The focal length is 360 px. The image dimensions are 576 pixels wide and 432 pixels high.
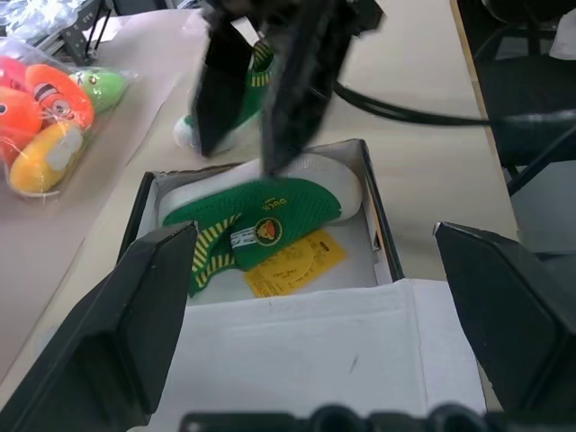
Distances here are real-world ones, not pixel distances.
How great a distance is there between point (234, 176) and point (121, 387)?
220 mm

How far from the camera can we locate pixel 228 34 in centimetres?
19.8

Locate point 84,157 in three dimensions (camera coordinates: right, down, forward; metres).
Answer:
(-0.231, -0.067, 0.399)

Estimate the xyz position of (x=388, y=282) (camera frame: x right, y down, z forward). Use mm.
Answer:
(62, 40, 217)

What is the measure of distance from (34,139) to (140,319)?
396mm

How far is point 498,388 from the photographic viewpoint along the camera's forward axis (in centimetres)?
7.3

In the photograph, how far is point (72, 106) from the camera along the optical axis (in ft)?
1.344

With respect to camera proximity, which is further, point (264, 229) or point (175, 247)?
point (264, 229)

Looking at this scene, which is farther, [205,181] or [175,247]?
[205,181]

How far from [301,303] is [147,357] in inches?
4.65

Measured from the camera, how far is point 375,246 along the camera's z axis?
10.06 inches

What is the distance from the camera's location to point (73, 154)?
390mm

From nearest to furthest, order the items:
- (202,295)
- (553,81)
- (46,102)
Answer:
(202,295), (46,102), (553,81)

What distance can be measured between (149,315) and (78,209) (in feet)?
1.104

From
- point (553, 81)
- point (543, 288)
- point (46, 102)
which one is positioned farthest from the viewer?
point (553, 81)

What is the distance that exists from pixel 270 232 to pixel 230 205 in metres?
0.037

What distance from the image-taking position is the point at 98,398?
60 millimetres

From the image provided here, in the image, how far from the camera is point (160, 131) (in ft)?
1.352

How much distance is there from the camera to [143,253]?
75 millimetres

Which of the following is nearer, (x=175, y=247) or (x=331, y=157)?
(x=175, y=247)

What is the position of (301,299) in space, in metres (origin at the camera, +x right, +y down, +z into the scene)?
(0.007, 0.042, 0.180)

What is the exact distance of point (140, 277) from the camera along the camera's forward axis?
6.8cm

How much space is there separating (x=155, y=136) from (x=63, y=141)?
9.3cm
